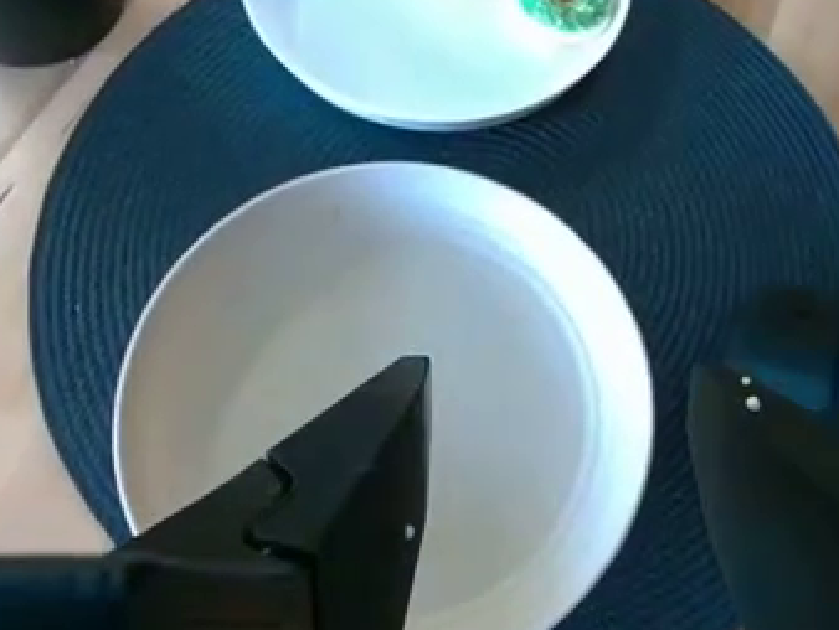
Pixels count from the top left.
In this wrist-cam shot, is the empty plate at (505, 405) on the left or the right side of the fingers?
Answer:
Left.
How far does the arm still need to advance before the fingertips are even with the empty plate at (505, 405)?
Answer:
Something like 7.5 in.
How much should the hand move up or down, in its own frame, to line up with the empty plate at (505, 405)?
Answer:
Shift 4.3 in down.
